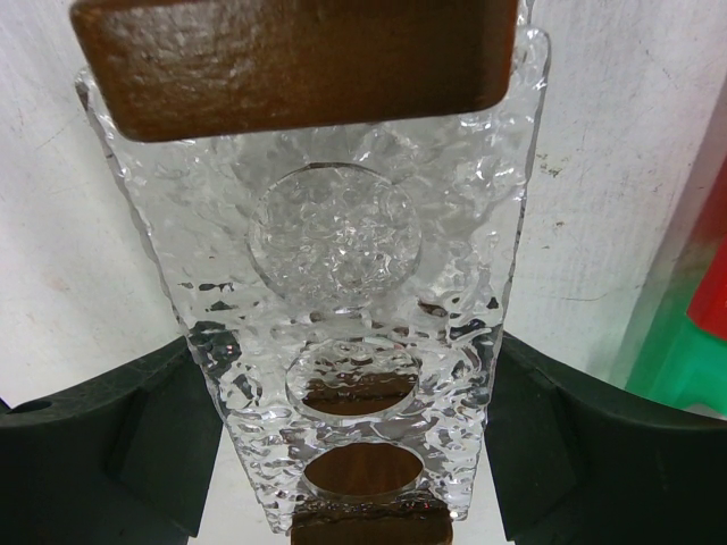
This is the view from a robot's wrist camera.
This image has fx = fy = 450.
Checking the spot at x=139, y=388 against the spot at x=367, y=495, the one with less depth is the spot at x=139, y=388.
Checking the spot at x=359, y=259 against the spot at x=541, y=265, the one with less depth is the spot at x=359, y=259.
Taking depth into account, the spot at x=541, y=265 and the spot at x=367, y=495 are 12 cm apart.
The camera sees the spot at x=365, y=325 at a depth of 9 cm.
